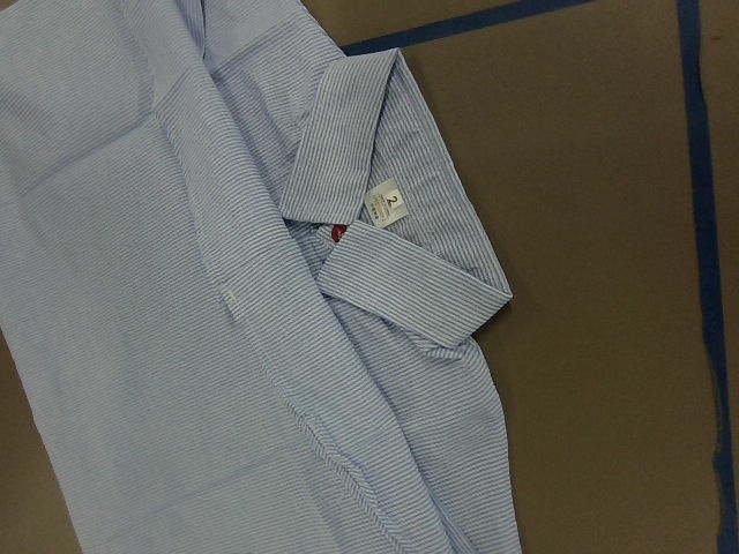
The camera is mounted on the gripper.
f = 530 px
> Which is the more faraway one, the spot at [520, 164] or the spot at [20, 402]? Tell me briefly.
It would be the spot at [20, 402].
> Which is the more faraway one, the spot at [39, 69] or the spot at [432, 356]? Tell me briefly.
It would be the spot at [39, 69].
